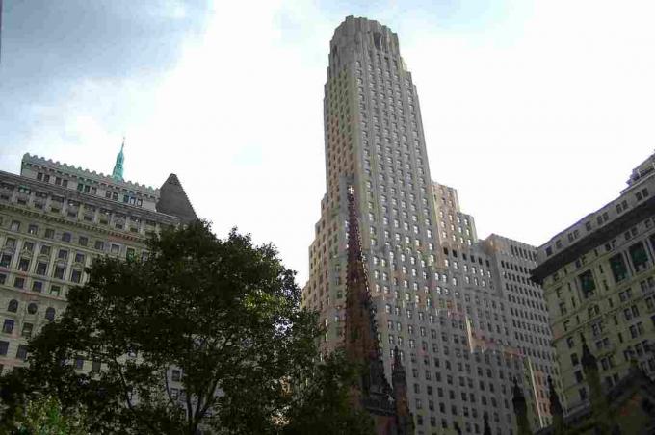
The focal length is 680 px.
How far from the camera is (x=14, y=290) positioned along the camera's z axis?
6994 cm

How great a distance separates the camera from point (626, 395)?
1993 inches

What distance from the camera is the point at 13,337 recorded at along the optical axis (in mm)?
66938

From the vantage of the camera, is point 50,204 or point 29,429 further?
point 50,204

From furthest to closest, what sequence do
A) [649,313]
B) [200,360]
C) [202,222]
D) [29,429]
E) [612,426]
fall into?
1. [649,313]
2. [612,426]
3. [202,222]
4. [200,360]
5. [29,429]

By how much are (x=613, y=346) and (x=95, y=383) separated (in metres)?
64.2

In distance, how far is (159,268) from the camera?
31.8 m

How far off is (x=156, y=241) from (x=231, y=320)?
20.0 ft

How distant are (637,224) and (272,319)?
202 feet

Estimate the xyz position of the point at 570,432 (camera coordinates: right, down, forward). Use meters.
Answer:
(18.42, 16.30, 51.41)

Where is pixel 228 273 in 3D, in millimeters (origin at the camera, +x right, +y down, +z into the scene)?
(-4685, 2674, 32219)

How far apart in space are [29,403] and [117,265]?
7371 mm

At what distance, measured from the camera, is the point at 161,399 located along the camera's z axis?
104 feet

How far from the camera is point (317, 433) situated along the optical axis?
92.3 ft

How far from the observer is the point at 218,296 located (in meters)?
30.8

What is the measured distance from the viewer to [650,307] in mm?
74875

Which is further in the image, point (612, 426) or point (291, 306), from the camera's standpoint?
point (612, 426)

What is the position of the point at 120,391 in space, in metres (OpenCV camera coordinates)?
(-9.00, 7.57, 29.56)

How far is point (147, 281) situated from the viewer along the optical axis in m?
30.3

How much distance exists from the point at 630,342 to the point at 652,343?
352cm

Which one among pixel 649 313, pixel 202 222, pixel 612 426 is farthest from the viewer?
pixel 649 313

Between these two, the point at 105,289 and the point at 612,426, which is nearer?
the point at 105,289

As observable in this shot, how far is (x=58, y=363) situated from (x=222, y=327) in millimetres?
7287
